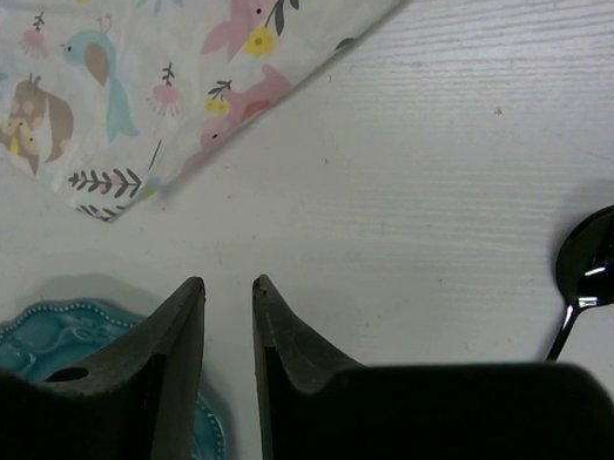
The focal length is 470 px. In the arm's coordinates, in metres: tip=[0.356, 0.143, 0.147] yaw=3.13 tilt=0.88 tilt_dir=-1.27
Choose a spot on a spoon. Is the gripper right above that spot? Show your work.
Spoon: at (587, 257)
Going straight down, the gripper lands at: (309, 249)
Error right in the picture ≈ 0.129 m
Error up in the picture ≈ 0.000 m
Picture right, in the arm's axes = (cos(yaw), sin(yaw)) = (cos(3.13), sin(3.13)) = (-1.000, 0.012)
Picture up, in the arm's axes = (-sin(yaw), cos(yaw)) = (-0.012, -1.000)
Move = error right × picture right + error up × picture up = 0.129 × (-1.000, 0.012) + 0.000 × (-0.012, -1.000) = (-0.129, 0.002) m
Target = tip + move = (0.356, 0.143) + (-0.129, 0.002) = (0.227, 0.145) m
Distance to move = √((-0.129)² + 0.002²) = 0.129 m
Lined up (within 0.02 m)? 0.129 ≥ 0.02, so no
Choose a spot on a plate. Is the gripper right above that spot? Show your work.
Plate: at (52, 333)
Going straight down, the gripper lands at: (309, 249)
Error right in the picture ≈ -0.171 m
Error up in the picture ≈ -0.060 m
Picture right, in the arm's axes = (cos(yaw), sin(yaw)) = (cos(3.13), sin(3.13)) = (-1.000, 0.012)
Picture up, in the arm's axes = (-sin(yaw), cos(yaw)) = (-0.012, -1.000)
Move = error right × picture right + error up × picture up = -0.171 × (-1.000, 0.012) + (-0.060) × (-0.012, -1.000) = (0.172, 0.058) m
Target = tip + move = (0.356, 0.143) + (0.172, 0.058) = (0.528, 0.201) m
Distance to move = √(0.172² + 0.058²) = 0.182 m
Lined up (within 0.02 m)? 0.182 ≥ 0.02, so no
